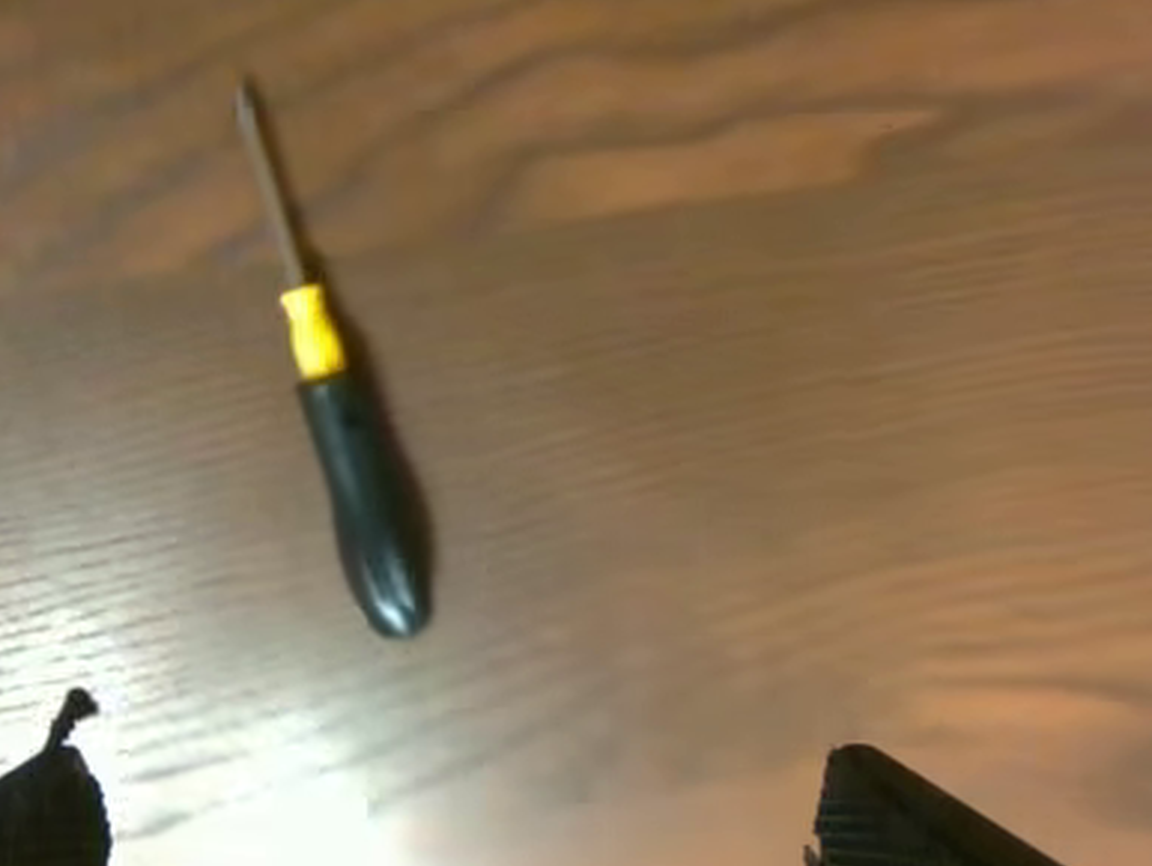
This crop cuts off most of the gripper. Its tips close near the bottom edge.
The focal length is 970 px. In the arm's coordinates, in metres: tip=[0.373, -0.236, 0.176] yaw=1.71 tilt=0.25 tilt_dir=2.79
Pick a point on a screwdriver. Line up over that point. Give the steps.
Screwdriver: at (374, 494)
Spot straight below the gripper: (380, 473)
Error right in the picture ~ -0.002 m
Error up in the picture ~ -0.005 m
Picture right, in the arm's axes = (cos(yaw), sin(yaw)) = (cos(1.71), sin(1.71)) = (-0.139, 0.990)
Picture up, in the arm's axes = (-sin(yaw), cos(yaw)) = (-0.990, -0.139)
Move = error right * picture right + error up * picture up = -0.002 * (-0.139, 0.990) + (-0.005) * (-0.990, -0.139) = (0.005, -0.001) m
Goal = tip + move = (0.373, -0.236) + (0.005, -0.001) = (0.378, -0.237) m
Distance to move = sqrt(0.005**2 + (-0.001)**2) = 0.005 m
Already lined up (within 0.02 m)? 0.005 < 0.02, so yes
